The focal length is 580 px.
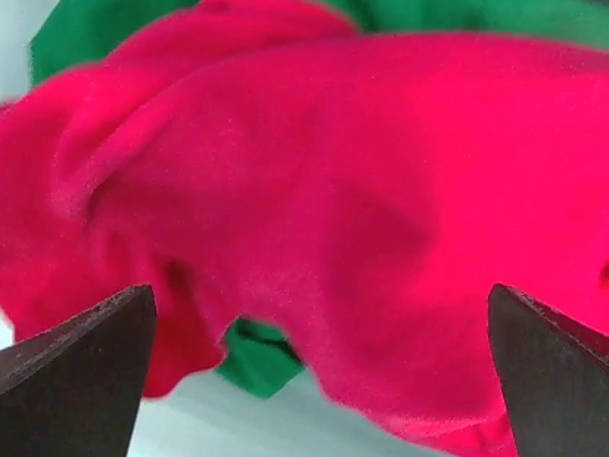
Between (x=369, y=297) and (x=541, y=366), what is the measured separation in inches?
2.96

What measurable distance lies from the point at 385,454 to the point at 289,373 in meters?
0.076

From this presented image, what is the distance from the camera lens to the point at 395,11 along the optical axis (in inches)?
7.56

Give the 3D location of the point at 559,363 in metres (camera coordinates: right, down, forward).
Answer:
(0.046, 0.025, 0.104)

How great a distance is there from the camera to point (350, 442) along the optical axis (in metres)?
0.311

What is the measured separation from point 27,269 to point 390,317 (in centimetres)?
16.7

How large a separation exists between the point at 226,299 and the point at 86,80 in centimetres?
9.9

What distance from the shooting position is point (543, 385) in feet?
0.366

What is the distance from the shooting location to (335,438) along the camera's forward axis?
12.28 inches

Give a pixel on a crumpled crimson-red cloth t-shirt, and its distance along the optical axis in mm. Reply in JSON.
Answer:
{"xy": [435, 173], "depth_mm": 170}

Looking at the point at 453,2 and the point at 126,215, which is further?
the point at 126,215

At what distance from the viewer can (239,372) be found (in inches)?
11.45

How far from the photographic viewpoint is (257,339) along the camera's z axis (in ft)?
0.898

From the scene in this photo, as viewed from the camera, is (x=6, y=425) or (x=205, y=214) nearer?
(x=6, y=425)

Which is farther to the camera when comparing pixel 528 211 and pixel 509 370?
pixel 528 211

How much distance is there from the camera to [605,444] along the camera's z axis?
87 millimetres

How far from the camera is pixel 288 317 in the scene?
0.671 feet

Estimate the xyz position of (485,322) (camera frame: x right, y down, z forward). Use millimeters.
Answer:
(56, 29, 177)
